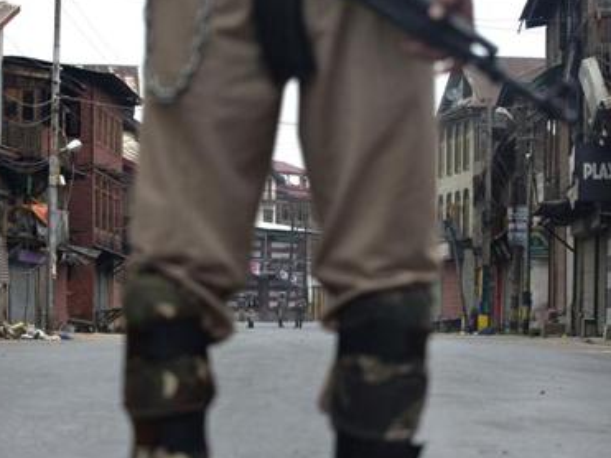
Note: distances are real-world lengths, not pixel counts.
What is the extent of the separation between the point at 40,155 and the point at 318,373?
121 ft

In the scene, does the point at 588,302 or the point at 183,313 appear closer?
the point at 183,313

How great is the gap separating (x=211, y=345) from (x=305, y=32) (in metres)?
0.57

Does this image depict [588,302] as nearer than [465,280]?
Yes

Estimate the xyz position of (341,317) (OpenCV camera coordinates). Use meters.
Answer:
(0.06, 0.15, 2.70)

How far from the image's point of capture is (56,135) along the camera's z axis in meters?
37.8

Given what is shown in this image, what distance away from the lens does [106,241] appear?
57487 mm

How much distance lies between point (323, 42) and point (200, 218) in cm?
36

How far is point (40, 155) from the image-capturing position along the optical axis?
46888 mm

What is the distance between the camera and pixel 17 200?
45820mm

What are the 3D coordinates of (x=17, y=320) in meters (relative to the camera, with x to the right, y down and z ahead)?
(-8.37, 2.66, 45.67)

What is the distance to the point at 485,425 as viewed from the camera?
242 inches

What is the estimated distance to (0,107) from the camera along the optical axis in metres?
46.2

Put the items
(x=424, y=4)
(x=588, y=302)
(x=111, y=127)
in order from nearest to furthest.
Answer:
(x=424, y=4)
(x=588, y=302)
(x=111, y=127)

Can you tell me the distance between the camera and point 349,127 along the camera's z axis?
2648mm

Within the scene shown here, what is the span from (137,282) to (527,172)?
48656 millimetres

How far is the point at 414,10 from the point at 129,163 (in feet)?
204

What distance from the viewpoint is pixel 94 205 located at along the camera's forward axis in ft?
182

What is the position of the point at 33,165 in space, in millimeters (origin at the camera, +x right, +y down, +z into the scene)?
(-7868, -1835, 45488)

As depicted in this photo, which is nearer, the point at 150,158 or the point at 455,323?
the point at 150,158

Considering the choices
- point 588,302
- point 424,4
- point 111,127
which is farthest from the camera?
point 111,127

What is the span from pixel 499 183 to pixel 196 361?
185 ft

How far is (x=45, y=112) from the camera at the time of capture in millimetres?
48484
